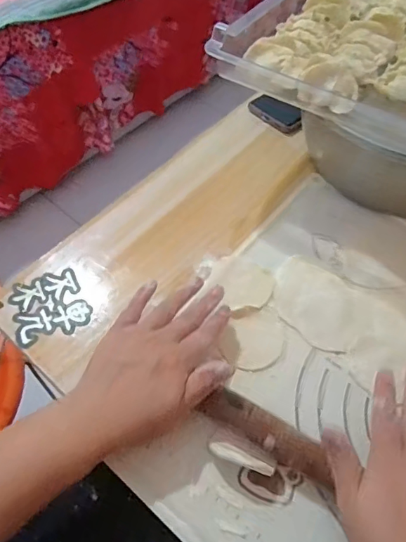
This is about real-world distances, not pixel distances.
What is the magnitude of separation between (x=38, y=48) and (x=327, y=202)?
0.740 meters

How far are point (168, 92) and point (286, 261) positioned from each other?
3.258ft

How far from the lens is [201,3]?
4.118 feet

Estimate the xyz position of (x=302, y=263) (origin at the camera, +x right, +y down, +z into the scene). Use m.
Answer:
(0.103, -0.009, 0.521)

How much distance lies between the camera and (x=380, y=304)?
491 mm

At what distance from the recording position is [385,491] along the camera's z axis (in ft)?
1.165

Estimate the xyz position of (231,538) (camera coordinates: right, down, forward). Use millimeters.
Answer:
(19, 197, 377)

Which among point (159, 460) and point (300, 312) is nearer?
point (159, 460)

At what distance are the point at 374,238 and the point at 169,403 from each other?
306 mm

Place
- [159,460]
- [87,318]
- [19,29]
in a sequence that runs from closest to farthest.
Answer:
[159,460]
[87,318]
[19,29]

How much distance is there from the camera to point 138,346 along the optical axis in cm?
39.9

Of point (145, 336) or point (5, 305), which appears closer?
point (145, 336)

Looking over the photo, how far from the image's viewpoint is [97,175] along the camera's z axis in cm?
130.4

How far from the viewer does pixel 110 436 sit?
358 mm

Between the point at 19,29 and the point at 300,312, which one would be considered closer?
the point at 300,312

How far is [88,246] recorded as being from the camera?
52.9 cm

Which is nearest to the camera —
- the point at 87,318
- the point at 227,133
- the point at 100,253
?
the point at 87,318

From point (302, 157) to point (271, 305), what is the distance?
0.756 feet

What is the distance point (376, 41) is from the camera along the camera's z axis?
521 mm

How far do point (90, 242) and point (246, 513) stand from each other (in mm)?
305

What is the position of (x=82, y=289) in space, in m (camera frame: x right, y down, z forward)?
(-0.126, 0.018, 0.493)

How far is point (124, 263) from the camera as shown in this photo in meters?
0.518

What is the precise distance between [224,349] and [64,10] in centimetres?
85.1
